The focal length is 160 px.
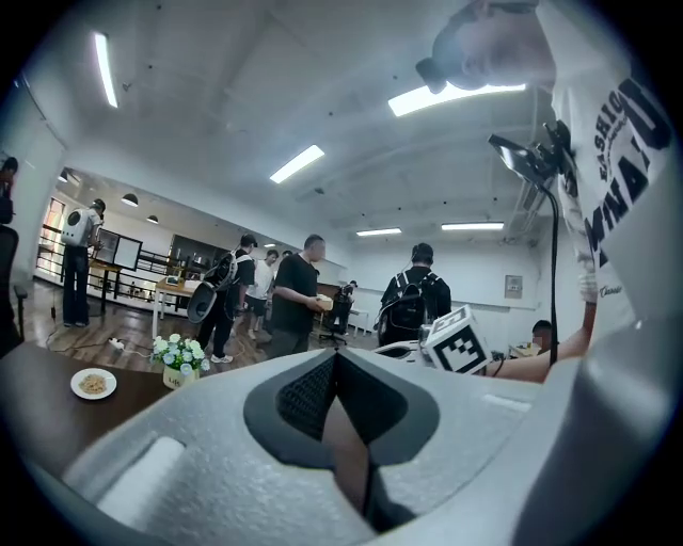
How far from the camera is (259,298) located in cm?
265.0

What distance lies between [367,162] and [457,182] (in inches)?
65.73

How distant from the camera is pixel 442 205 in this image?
2.998 m

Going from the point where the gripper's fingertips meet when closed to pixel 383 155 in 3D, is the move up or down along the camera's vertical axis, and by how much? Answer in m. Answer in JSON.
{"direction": "up", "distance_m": 1.992}

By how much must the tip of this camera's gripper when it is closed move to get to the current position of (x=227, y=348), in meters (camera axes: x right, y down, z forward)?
(-1.693, 1.102, 1.896)

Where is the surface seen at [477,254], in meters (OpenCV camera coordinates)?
(3.454, -0.436, 3.320)

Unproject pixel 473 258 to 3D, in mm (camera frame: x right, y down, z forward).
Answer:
(3348, -328, 3372)

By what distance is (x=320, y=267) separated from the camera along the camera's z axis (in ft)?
17.170

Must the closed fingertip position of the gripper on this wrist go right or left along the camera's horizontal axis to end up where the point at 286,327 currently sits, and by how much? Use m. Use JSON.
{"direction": "left", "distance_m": 0.460}

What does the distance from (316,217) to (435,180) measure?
3.236 m

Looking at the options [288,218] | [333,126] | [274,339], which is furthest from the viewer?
[288,218]

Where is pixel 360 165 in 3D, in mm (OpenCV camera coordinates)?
(370, -1945, 2633)

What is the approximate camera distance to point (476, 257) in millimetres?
3330

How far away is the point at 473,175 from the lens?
2.024 meters

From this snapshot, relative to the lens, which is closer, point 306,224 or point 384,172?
point 384,172

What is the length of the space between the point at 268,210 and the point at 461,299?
17.020ft

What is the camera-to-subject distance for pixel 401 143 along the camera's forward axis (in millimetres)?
1985

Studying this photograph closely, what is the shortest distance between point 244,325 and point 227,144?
382.7 cm

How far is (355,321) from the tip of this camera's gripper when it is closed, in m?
5.037

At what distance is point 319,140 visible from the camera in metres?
2.244

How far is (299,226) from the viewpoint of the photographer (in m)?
4.216

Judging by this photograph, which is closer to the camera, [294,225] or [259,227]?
[259,227]

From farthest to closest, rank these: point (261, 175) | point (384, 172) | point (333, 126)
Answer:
point (261, 175)
point (384, 172)
point (333, 126)

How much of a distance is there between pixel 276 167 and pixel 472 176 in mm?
3799

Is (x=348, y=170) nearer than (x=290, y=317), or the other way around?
(x=290, y=317)

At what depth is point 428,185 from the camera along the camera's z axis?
2.619 metres

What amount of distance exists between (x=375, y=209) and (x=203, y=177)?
3.897 m
